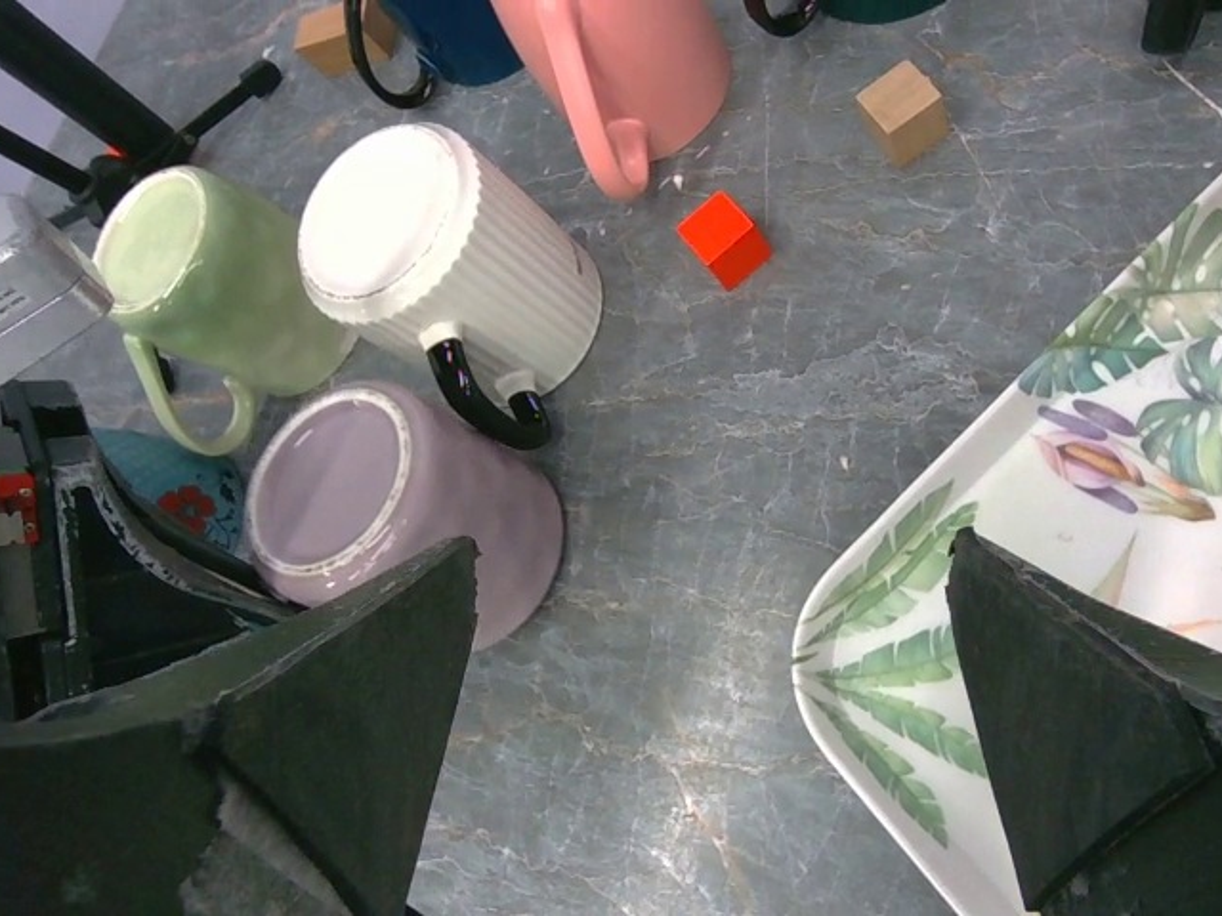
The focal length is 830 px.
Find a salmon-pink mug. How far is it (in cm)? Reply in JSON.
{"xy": [625, 58], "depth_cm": 33.4}
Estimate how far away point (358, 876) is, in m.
0.100
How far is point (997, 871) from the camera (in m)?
0.259
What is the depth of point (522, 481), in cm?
33.1
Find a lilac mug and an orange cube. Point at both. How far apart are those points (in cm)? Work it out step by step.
Lilac mug: at (377, 478), depth ≈ 28.5 cm
Orange cube: at (720, 233), depth ≈ 33.4 cm
Gap across the image ≈ 15.4 cm
Depth gap = 33.4 - 28.5 = 4.9 cm
Distance = sqrt(gap across the image^2 + depth gap^2) = sqrt(15.4^2 + 4.9^2) = 16.2 cm
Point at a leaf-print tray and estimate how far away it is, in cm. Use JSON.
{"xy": [1053, 443], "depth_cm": 28.6}
